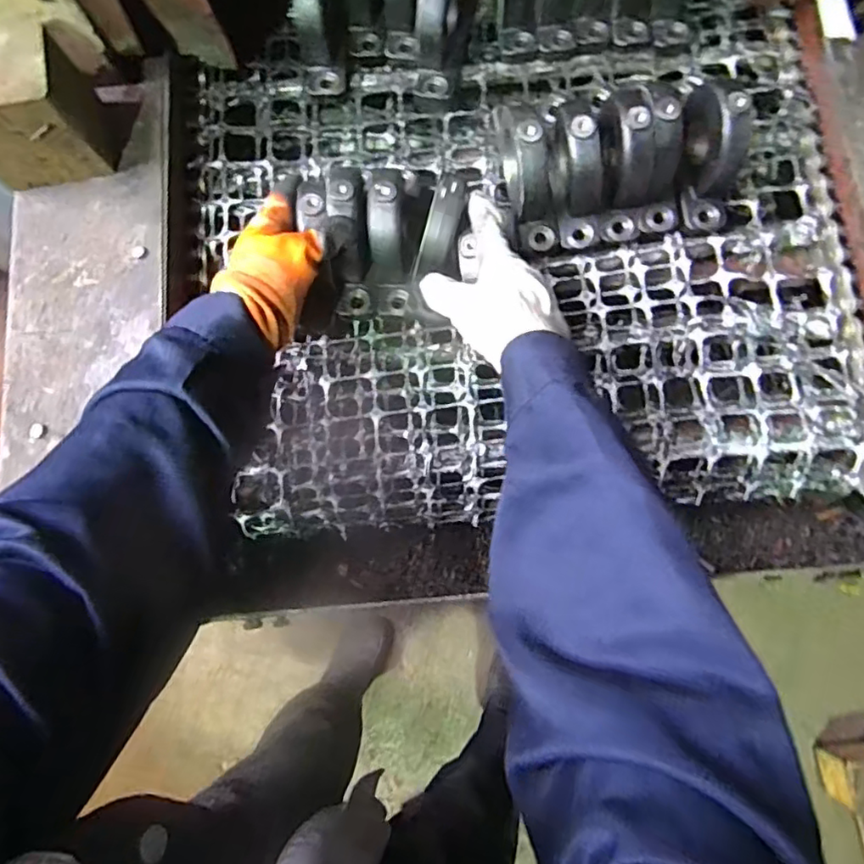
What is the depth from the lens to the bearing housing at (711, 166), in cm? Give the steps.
Opposite edges: (721, 81), (709, 233)
Real size parallel to the image plane ≈ 14.0 cm
Size in the image = √((721 − 709)² + (233 − 81)²) = 152 px
Focal length ≈ 600 px
Distance = focal length × real size / size in the image = 600 × 14.0 / 152 = 55.3 cm
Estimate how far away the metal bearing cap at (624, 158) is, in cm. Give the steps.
Opposite edges: (624, 89), (635, 209)
Real size parallel to the image plane ≈ 11.1 cm
Size in the image = √((635 − 624)² + (209 − 89)²) = 121 px
Distance = focal length × real size / size in the image = 600 × 11.1 / 121 = 55.0 cm
